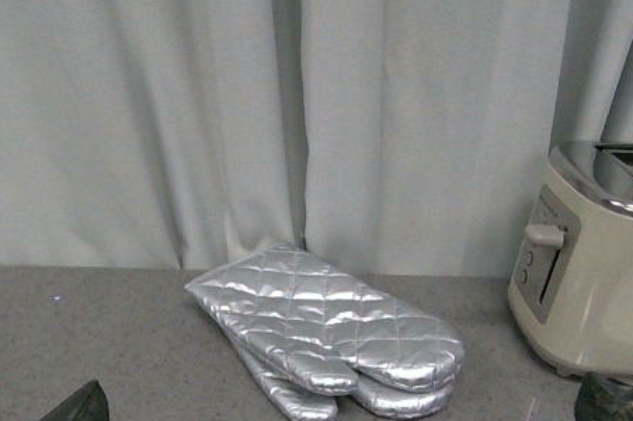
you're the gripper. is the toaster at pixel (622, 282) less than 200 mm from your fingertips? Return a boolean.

False

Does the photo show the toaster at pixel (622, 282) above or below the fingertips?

Above

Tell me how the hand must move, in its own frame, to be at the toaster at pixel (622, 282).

Right: 271 mm, down: 156 mm, forward: 322 mm

